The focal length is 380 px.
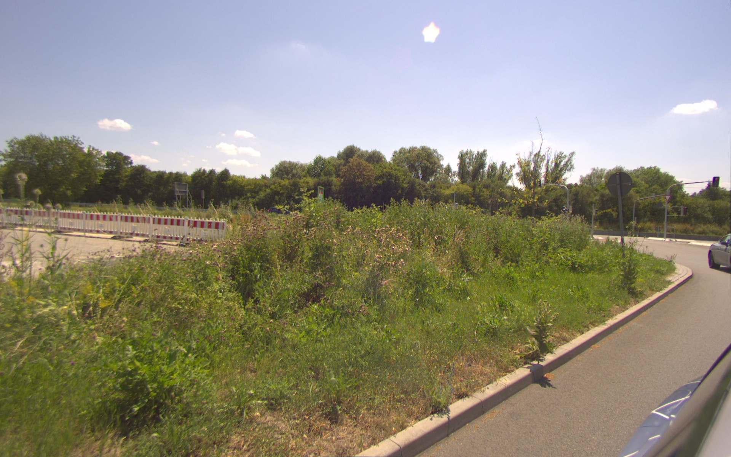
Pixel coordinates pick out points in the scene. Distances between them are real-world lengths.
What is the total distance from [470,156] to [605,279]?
68.2m

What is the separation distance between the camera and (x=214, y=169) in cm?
6961

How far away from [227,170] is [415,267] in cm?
6892

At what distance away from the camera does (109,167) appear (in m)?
72.5

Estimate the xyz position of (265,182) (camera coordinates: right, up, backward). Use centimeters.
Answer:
(-1729, 718, -6877)

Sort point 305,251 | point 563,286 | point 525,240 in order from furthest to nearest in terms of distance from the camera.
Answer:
point 525,240 > point 563,286 > point 305,251

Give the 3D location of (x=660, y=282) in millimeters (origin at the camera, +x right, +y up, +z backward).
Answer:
(7357, -1368, -9275)

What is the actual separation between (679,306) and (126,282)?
940cm

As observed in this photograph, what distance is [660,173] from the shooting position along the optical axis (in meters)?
77.7

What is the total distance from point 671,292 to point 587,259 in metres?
1.87

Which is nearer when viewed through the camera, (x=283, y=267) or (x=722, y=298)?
(x=283, y=267)

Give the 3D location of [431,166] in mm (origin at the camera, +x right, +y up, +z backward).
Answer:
(13808, 10724, -73443)

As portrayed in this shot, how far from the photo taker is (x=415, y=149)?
76.8 metres

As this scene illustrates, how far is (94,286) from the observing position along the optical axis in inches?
169

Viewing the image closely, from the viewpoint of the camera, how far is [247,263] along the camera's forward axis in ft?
16.2

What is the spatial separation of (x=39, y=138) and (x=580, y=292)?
45.3m

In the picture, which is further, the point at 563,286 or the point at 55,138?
the point at 55,138

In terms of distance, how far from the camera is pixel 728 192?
70.4m

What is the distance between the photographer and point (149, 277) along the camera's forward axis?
391cm

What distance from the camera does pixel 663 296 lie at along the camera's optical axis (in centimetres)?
811

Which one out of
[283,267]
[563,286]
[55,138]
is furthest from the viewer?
[55,138]

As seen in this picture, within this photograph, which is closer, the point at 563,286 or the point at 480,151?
the point at 563,286

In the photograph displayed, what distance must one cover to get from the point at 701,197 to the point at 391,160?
179 feet
